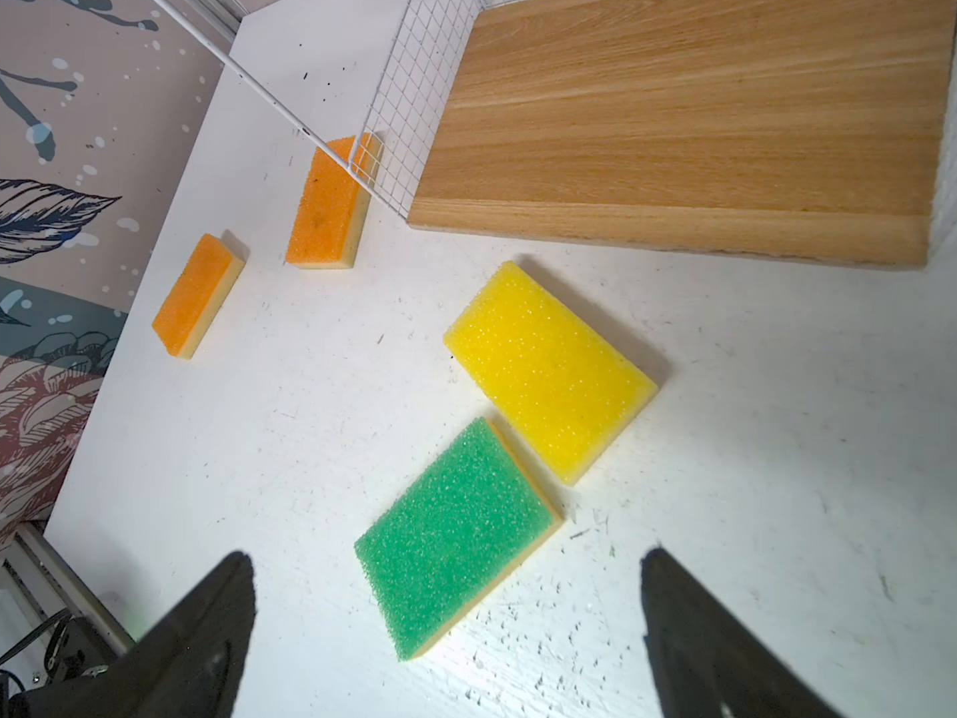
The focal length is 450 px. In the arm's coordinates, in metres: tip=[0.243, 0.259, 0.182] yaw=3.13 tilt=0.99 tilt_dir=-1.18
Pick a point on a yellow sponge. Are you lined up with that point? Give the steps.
Yellow sponge: pixel (562, 384)
Going straight down, the gripper lands at: (610, 541)
Offset right in the image ≈ -0.011 m
Offset up in the image ≈ 0.074 m
Image right, in the arm's axes = (cos(yaw), sin(yaw)) = (cos(3.13), sin(3.13)) = (-1.000, 0.012)
Image up, in the arm's axes = (-sin(yaw), cos(yaw)) = (-0.012, -1.000)
Move = offset right × image right + offset up × image up = -0.011 × (-1.000, 0.012) + 0.074 × (-0.012, -1.000) = (0.010, -0.074) m
Goal = tip + move = (0.243, 0.259) + (0.010, -0.074) = (0.253, 0.185) m
Length of the move = √(0.010² + (-0.074)²) = 0.075 m
Lined up (within 0.02 m)? 0.075 ≥ 0.02, so no
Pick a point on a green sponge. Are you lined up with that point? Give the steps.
Green sponge: pixel (473, 517)
Going straight down, the gripper lands at: (610, 541)
Offset right in the image ≈ -0.069 m
Offset up in the image ≈ 0.011 m
Image right, in the arm's axes = (cos(yaw), sin(yaw)) = (cos(3.13), sin(3.13)) = (-1.000, 0.012)
Image up, in the arm's axes = (-sin(yaw), cos(yaw)) = (-0.012, -1.000)
Move = offset right × image right + offset up × image up = -0.069 × (-1.000, 0.012) + 0.011 × (-0.012, -1.000) = (0.069, -0.012) m
Goal = tip + move = (0.243, 0.259) + (0.069, -0.012) = (0.312, 0.247) m
Length of the move = √(0.069² + (-0.012)²) = 0.070 m
Lined up (within 0.02 m)? 0.070 ≥ 0.02, so no
